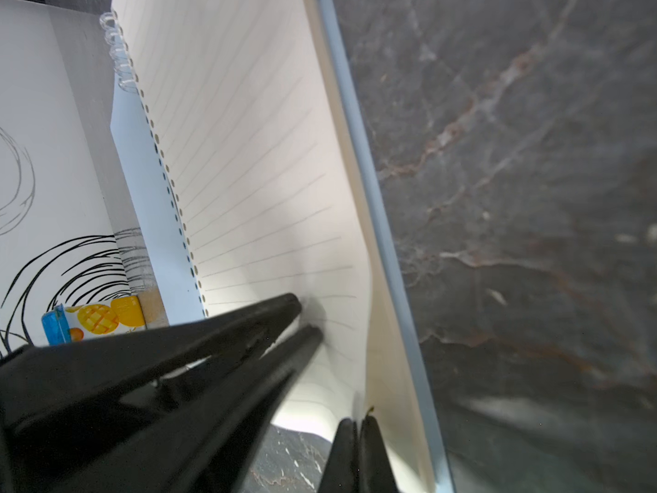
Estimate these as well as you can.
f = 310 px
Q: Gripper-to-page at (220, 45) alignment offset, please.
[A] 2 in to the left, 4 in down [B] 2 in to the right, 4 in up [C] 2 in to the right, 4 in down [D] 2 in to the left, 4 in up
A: D
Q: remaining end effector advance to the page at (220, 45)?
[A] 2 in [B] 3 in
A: B
